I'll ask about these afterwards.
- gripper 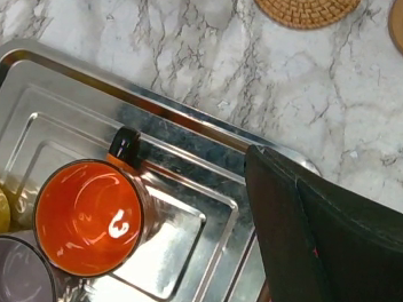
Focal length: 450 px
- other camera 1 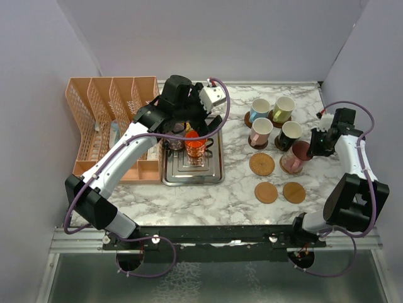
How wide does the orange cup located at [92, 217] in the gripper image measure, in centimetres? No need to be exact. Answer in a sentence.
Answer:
I'd estimate 9 cm.
